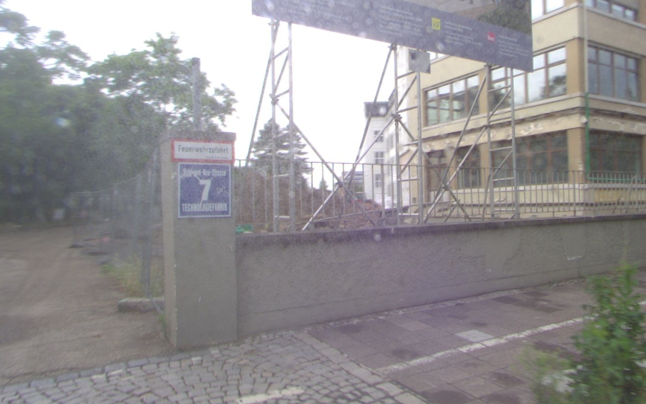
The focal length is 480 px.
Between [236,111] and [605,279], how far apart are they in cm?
2630

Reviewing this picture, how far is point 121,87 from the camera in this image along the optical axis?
28.3 meters

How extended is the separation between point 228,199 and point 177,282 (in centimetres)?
483

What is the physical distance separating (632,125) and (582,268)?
21.2 m

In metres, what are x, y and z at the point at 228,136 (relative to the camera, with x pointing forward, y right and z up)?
(4.75, -0.90, 0.61)

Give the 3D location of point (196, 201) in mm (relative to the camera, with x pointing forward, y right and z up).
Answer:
(4602, -1168, 11)

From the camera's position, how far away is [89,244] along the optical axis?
19.0 metres

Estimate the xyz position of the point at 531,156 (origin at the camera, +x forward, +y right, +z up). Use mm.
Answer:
(25023, 11180, 2364)

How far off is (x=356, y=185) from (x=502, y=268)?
8.47ft

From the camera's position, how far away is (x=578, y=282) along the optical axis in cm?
727

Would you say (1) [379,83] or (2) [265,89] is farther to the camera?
(1) [379,83]

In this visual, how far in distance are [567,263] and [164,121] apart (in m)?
25.1

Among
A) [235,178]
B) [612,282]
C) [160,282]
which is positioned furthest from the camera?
[160,282]

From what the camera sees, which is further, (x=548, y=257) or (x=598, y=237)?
(x=598, y=237)

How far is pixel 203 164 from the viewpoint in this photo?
4.66 m

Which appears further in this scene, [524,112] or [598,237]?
[524,112]

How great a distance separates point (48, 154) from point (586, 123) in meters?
35.8

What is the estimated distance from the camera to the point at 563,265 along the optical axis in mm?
7309

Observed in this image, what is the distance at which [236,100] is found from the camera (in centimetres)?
3078

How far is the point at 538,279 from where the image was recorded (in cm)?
704

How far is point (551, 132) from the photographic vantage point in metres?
23.6

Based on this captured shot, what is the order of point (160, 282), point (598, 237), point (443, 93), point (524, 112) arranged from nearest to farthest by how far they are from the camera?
point (598, 237) < point (160, 282) < point (524, 112) < point (443, 93)

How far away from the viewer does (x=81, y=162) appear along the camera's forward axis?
42147mm
